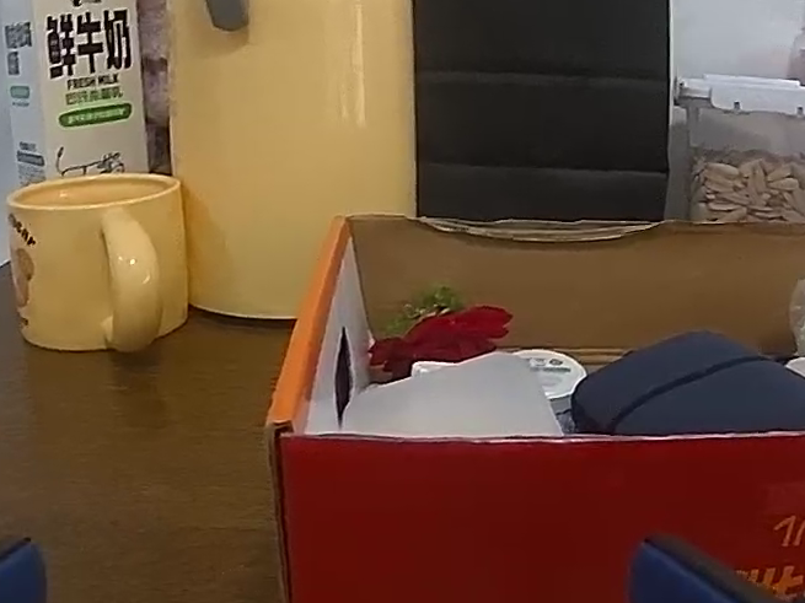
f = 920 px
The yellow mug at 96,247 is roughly 9.1 centimeters across.
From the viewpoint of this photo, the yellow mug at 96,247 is 44.0 centimeters away.
